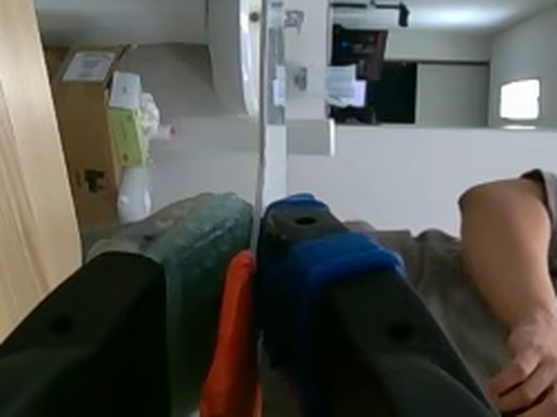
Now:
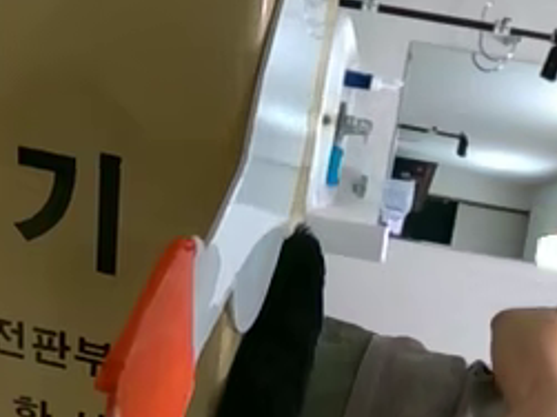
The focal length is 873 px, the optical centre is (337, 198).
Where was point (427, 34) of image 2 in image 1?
out of view
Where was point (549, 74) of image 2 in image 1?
out of view
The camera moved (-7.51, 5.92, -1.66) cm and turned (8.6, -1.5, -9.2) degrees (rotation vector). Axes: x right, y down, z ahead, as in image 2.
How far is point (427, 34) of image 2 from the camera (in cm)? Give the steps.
Match in image 1: out of view, so can't triangulate
Depth by eye ≈ 245.6 cm
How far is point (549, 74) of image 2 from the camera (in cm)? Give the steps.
Match in image 1: out of view, so can't triangulate
Depth by eye ≈ 187.2 cm
